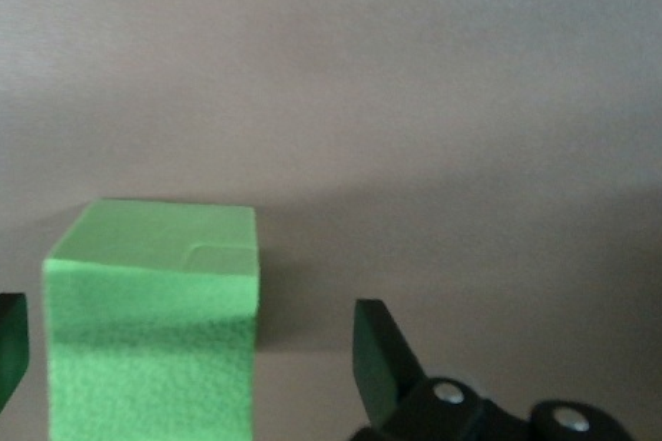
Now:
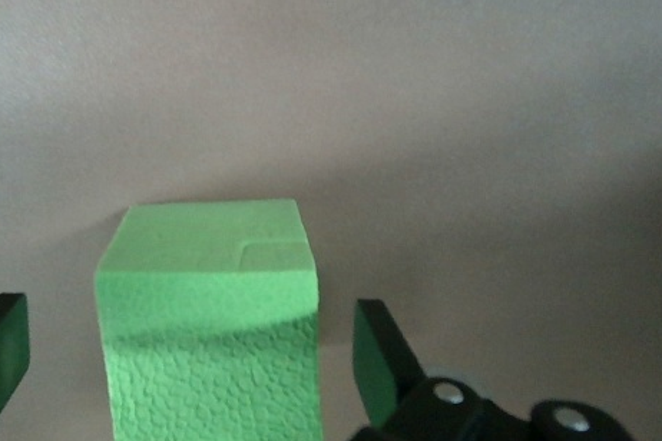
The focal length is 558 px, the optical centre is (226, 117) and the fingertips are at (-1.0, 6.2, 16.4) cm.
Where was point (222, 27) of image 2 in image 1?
[200, 41]
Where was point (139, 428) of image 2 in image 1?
[75, 415]
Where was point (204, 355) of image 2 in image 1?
[143, 349]
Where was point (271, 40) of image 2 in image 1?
[246, 57]
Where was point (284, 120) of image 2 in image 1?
[251, 135]
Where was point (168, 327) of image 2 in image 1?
[111, 318]
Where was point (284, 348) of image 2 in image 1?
[221, 349]
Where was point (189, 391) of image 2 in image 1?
[127, 383]
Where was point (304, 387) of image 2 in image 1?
[237, 388]
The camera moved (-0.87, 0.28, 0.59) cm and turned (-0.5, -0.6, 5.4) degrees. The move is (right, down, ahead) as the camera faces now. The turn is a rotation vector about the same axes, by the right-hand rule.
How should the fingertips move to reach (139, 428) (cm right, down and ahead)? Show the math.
In image 1: (75, 415)
Lens distortion: small
With the camera's turn undone = (75, 415) rotated by (0.5, 0.6, -5.4) degrees = (110, 421)
Shift in x = 110 − 139 = -29 px
Pixels from centre = 110 − 226 = -116 px
Depth = (focal length × move right − pixels from centre × move ahead) ÷ shift = (558 × (-0.87) − (-116) × 0.59) ÷ (-29) = (-485.46 − (-68.44)) ÷ (-29) = -417.02 ÷ (-29) = 14.4 cm
Right of the camera = (x − centre x) × depth ÷ focal length = (139 − 226) × 14.4 ÷ 558 = -2.2 cm
Down from the camera = (y − centre y) × depth ÷ focal length = (428 − 117) × 14.4 ÷ 558 = 8.0 cm
Offset = (right, down, depth) − fingertips = (-2.2, 8.0, 14.4) − (-1.0, 6.2, 16.4) = (-1.2, 1.8, -2.0) cm
Is that point where the fingertips would close? maybe
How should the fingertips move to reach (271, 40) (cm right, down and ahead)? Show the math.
In image 1: (246, 57)
Lens distortion: small
With the camera's turn undone = (246, 57) rotated by (0.5, 0.6, -5.4) degrees = (246, 50)
Shift in x = 246 − 271 = -25 px
Pixels from centre = 246 − 226 = 20 px
Depth = (focal length × move right − pixels from centre × move ahead) ÷ shift = (558 × (-0.87) − 20 × 0.59) ÷ (-25) = (-485.46 − 11.8) ÷ (-25) = -497.26 ÷ (-25) = 19.9 cm
Right of the camera = (x − centre x) × depth ÷ focal length = (271 − 226) × 19.9 ÷ 558 = 1.6 cm
Down from the camera = (y − centre y) × depth ÷ focal length = (40 − 117) × 19.9 ÷ 558 = -2.7 cm
Offset = (right, down, depth) − fingertips = (1.6, -2.7, 19.9) − (-1.0, 6.2, 16.4) = (2.6, -8.9, 3.5) cm
Is that point where the fingertips would close? no
